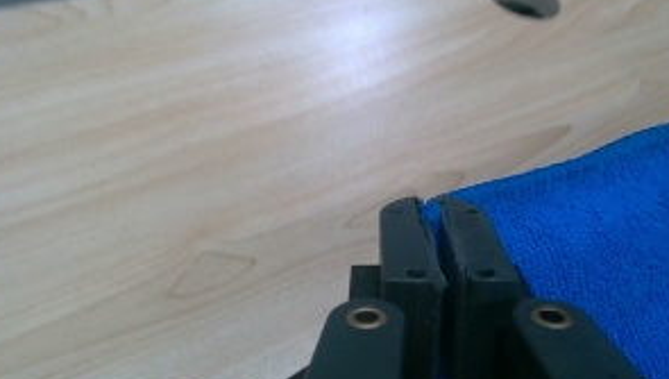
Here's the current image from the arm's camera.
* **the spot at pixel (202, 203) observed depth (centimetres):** 19.9
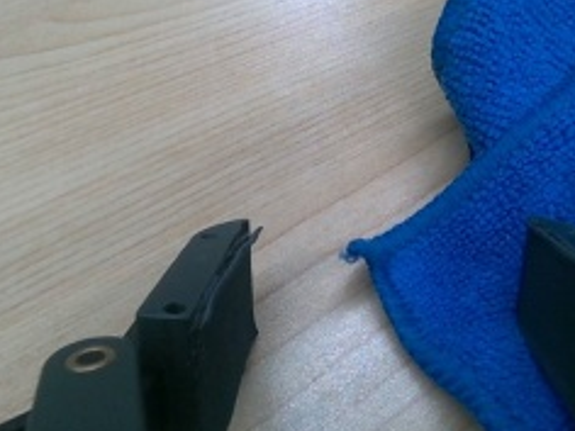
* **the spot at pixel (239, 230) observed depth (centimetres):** 9.2
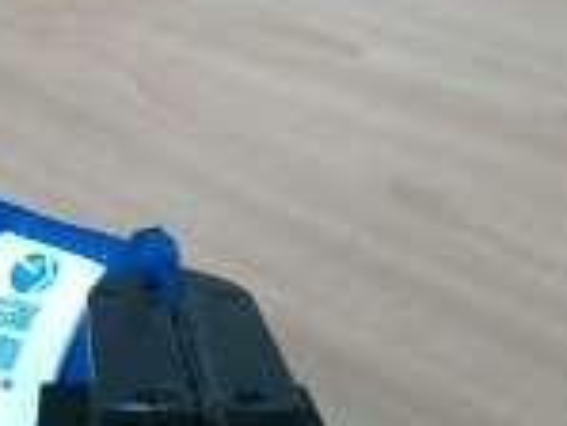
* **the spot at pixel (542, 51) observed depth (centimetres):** 30.0
